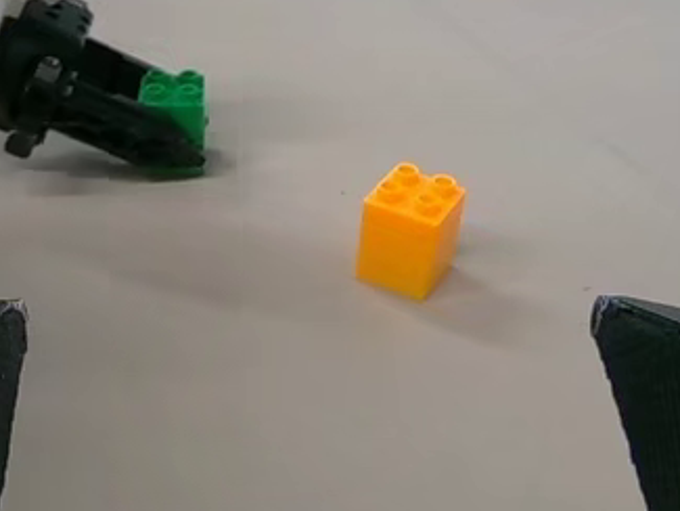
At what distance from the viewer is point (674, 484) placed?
90mm

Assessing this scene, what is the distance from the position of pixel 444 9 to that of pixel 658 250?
291mm

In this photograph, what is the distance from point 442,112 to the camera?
0.458 m

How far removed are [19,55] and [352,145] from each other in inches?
6.50

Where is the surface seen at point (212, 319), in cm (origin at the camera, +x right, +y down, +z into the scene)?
(-4.6, 2.3, 29.8)

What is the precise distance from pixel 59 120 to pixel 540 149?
0.777 feet

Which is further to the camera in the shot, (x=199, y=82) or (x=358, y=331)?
(x=199, y=82)

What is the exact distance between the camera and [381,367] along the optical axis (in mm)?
289

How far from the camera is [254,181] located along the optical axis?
14.94 inches

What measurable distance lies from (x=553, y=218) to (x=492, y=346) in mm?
97

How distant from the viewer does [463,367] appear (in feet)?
0.966

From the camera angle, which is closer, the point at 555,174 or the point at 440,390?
the point at 440,390

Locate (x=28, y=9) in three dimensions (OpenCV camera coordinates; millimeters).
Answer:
(-128, -102, 328)

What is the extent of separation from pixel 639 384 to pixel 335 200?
28.2 cm

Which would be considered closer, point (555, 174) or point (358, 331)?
point (358, 331)

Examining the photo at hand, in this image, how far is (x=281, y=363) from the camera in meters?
0.285

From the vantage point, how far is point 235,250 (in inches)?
13.17

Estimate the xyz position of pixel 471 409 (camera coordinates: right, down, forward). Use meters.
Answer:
(0.042, 0.050, 0.278)

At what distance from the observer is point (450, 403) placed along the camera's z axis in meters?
0.279

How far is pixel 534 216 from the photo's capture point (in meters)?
0.379
